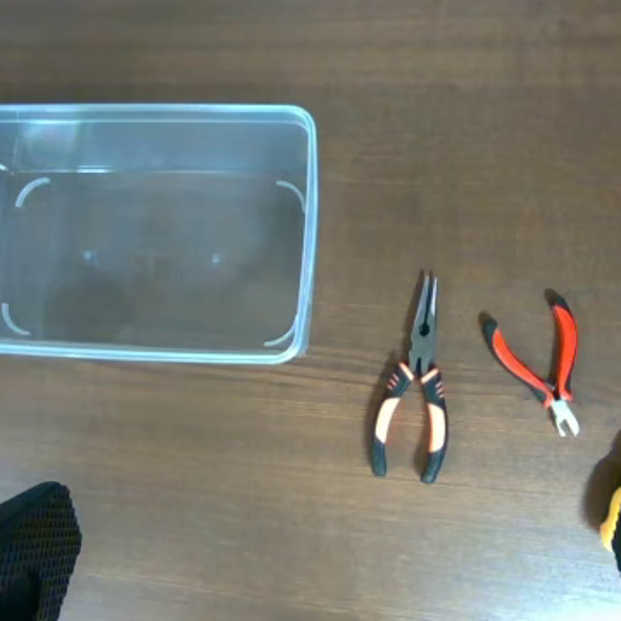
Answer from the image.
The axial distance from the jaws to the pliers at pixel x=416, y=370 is thirty-three centimetres.
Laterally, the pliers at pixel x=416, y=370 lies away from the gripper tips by six centimetres to the right.
